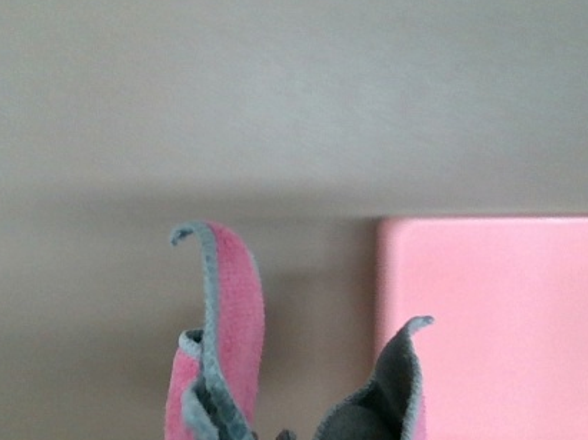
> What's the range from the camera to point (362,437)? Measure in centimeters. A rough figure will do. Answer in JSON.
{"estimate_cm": 19}
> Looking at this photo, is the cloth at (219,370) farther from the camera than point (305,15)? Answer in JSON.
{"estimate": false}
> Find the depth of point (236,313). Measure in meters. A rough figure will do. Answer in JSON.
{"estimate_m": 0.13}
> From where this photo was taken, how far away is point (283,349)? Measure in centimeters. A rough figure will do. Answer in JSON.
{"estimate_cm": 46}
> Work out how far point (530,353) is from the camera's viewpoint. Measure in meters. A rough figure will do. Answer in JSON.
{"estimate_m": 0.46}
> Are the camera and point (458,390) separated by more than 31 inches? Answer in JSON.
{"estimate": false}
